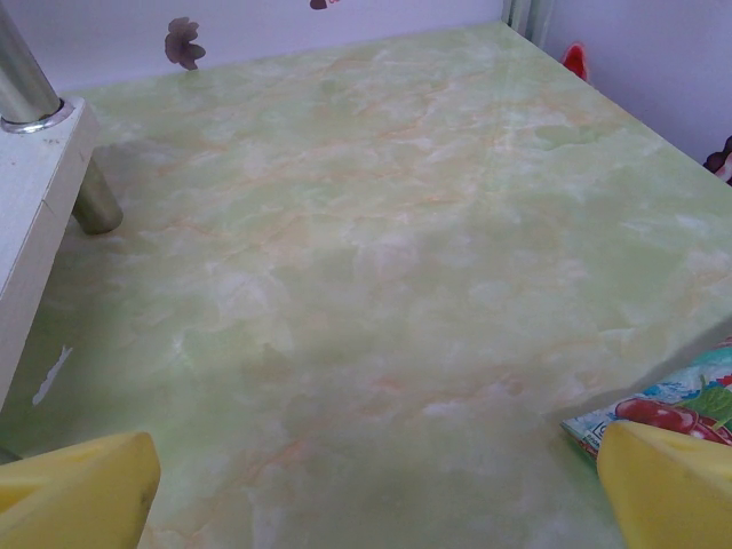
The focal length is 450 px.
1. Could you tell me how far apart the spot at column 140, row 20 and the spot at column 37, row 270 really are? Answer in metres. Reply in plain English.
The distance from the spot at column 140, row 20 to the spot at column 37, row 270 is 0.295 m.
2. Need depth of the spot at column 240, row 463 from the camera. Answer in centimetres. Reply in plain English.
Relative to the camera, the spot at column 240, row 463 sits at a depth of 16.1 cm.
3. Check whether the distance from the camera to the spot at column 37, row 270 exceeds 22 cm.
no
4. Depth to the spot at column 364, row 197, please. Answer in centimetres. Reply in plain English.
Relative to the camera, the spot at column 364, row 197 sits at a depth of 26.1 cm.
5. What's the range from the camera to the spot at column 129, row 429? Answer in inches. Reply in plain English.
The spot at column 129, row 429 sits 6.8 in from the camera.
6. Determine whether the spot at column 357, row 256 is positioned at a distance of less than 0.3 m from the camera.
yes
